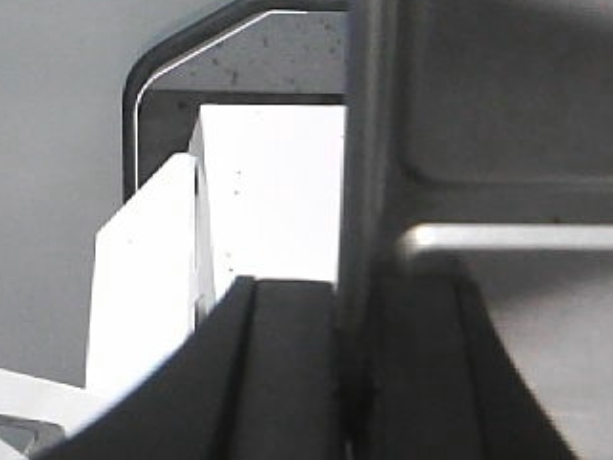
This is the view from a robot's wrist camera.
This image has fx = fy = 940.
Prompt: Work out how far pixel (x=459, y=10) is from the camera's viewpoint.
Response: around 119 mm

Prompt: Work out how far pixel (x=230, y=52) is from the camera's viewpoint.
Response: around 871 mm

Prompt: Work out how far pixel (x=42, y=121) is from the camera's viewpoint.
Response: around 994 mm

